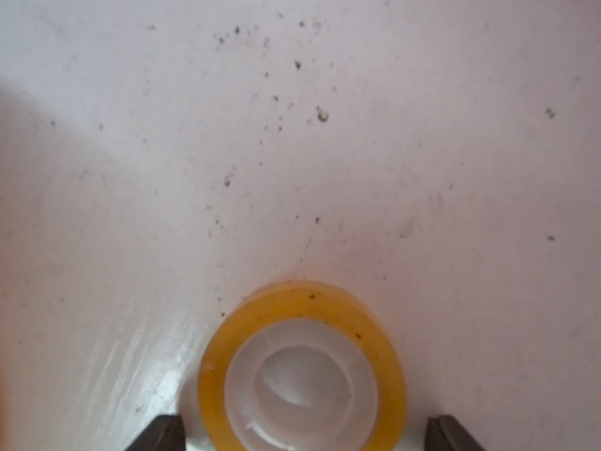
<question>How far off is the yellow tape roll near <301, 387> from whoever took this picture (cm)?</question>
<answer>about 9.5 cm</answer>
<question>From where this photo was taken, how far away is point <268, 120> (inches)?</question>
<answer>about 3.4 in</answer>
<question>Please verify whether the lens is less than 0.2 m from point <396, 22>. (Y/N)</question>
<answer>Y</answer>
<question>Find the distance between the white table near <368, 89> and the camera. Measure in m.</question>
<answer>about 0.085 m</answer>
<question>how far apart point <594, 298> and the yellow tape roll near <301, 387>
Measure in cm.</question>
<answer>about 8.0 cm</answer>
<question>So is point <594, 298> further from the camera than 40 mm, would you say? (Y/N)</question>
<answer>Y</answer>
